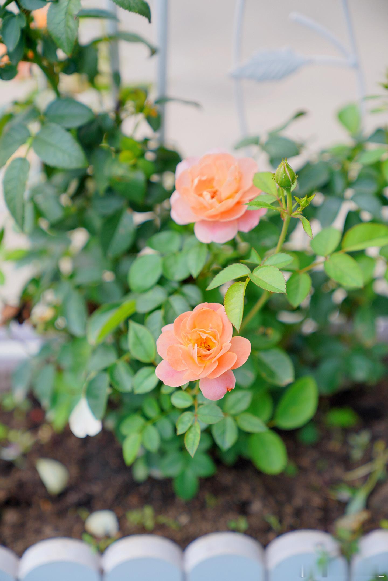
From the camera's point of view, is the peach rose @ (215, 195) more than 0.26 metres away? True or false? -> true
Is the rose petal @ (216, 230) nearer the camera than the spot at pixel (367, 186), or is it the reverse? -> rose petal @ (216, 230)
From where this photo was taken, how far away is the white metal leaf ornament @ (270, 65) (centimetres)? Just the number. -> 60.1
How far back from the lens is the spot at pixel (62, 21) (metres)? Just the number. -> 0.433
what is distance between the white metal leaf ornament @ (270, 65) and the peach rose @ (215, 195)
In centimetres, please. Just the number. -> 25.7
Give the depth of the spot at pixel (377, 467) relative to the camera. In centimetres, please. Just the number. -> 68.3
